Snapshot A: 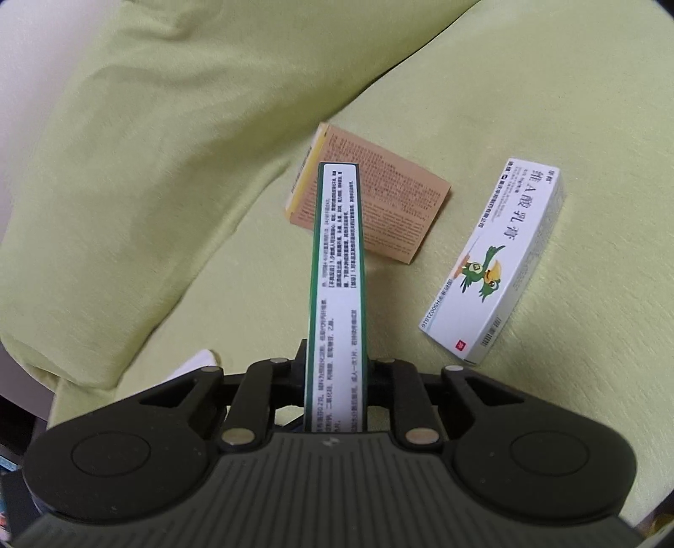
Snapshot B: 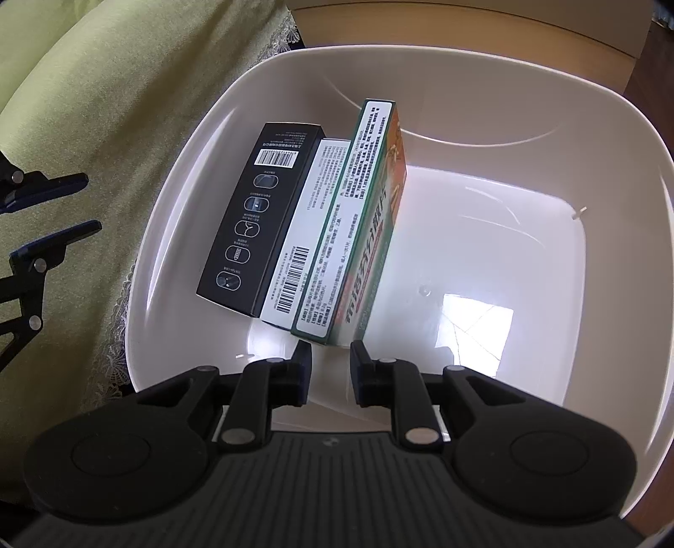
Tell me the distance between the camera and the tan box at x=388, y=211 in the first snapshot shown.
about 19.8 cm
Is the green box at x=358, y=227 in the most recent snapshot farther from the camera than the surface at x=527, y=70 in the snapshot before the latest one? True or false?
false
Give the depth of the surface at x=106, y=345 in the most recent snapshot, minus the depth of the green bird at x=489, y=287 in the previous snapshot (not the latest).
14.2 cm
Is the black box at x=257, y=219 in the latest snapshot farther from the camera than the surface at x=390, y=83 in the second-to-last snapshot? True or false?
false
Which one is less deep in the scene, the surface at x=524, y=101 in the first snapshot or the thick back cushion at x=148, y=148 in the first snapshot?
the surface at x=524, y=101 in the first snapshot
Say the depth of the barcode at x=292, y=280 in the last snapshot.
about 16.2 cm
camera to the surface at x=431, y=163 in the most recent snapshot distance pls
about 22.4 cm
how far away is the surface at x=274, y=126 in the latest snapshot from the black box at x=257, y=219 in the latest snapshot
about 6.8 cm
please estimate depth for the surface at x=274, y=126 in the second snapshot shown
about 18.6 cm
